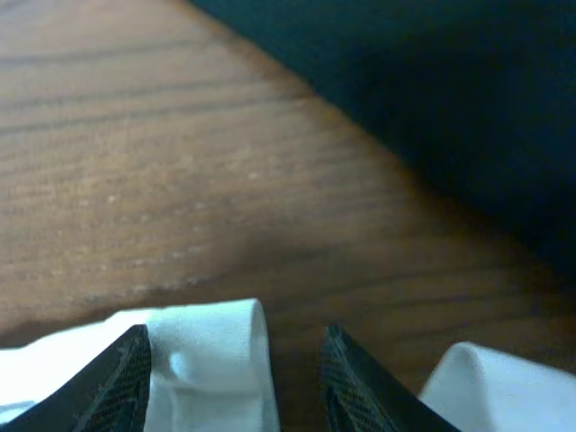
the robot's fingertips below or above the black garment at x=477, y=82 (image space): below
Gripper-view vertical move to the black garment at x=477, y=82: up
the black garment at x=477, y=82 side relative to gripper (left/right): right
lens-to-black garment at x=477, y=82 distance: 10.1cm
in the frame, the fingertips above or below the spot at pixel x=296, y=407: above
